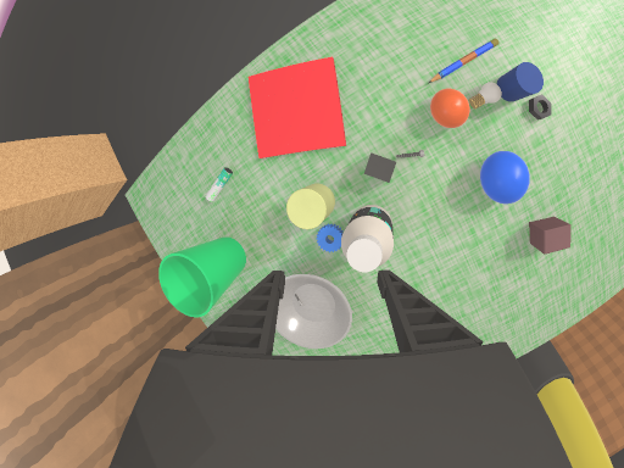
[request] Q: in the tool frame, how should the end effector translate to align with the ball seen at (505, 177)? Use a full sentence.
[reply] The offset is 17.6 cm to the right and 3.9 cm up.
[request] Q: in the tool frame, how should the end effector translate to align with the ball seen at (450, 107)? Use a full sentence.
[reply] The offset is 12.3 cm to the right and 9.6 cm up.
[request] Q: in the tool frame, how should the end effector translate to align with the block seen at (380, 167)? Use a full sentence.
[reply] The offset is 5.8 cm to the right and 2.8 cm up.
